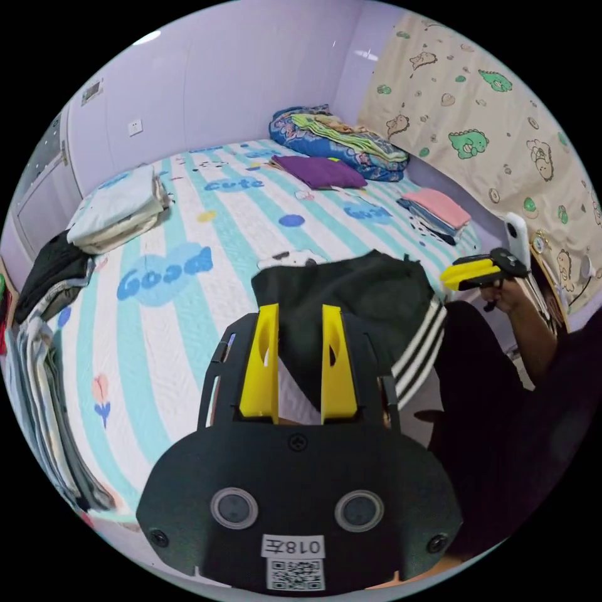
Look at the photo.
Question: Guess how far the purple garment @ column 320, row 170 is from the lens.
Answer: 93.1 cm

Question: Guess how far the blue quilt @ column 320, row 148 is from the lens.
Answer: 118.3 cm

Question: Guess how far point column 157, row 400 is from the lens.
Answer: 28.6 cm

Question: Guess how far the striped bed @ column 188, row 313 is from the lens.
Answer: 41.1 cm

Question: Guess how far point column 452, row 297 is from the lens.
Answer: 71.8 cm

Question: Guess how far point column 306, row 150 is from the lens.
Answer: 125.6 cm

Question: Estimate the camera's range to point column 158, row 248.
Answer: 51.1 cm

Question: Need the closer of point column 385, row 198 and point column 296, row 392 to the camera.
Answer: point column 296, row 392

